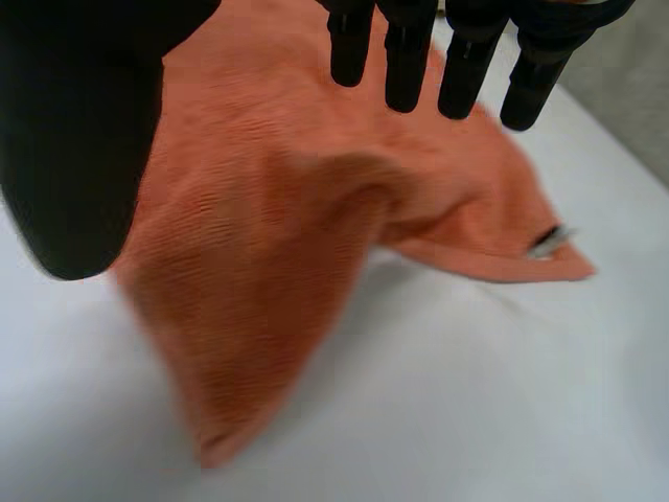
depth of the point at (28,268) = 151 mm.
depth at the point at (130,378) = 144 mm.
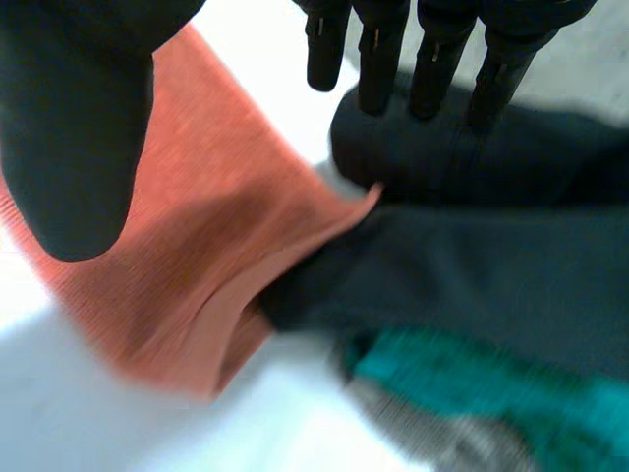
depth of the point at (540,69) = 505 mm.
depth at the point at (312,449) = 192 mm.
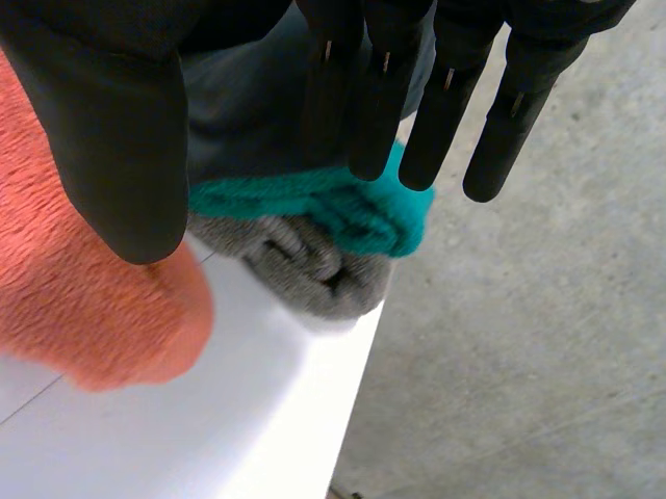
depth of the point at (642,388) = 706 mm.
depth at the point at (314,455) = 218 mm.
